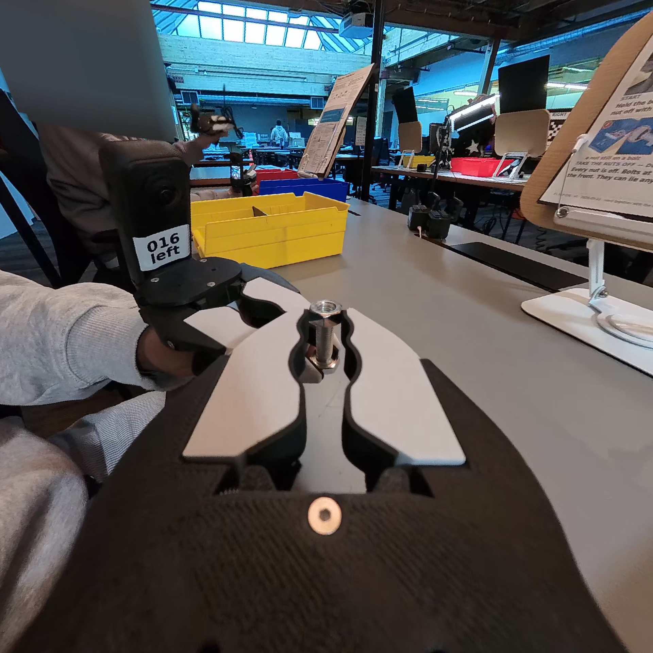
Q1. Measure the straight-line distance from pixel (530, 203) to pixel (608, 528). I need it in meters. Digits only.
A1. 0.359

Q2. What distance is there between pixel (373, 46) and pixel (358, 258) in meters? Digits only.
A2. 1.409

Q3. Of pixel (48, 324) and pixel (496, 335), which sits deeper in the scene?
A3. pixel (496, 335)

Q4. Could you work out the distance between pixel (48, 324) and pixel (496, 335) in meters? Digits only.
A4. 0.480

Q5. Depth comparison between pixel (608, 528) and pixel (358, 258): which is farther?
A5. pixel (358, 258)

